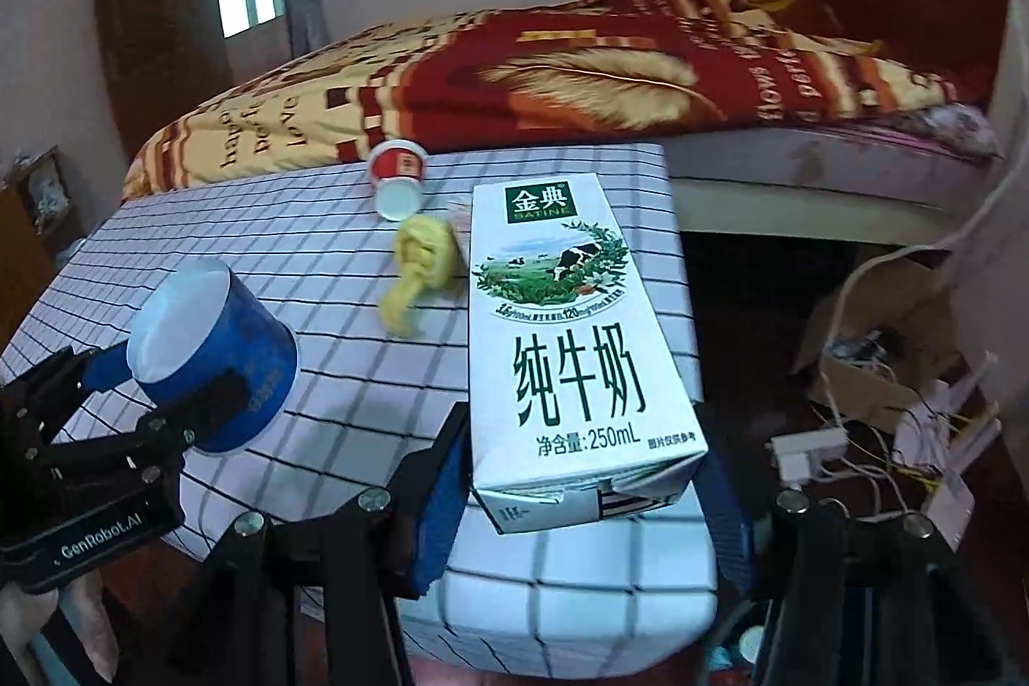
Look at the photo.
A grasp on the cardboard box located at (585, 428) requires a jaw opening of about 5.0 centimetres.
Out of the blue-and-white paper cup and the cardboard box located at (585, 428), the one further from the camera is the blue-and-white paper cup.
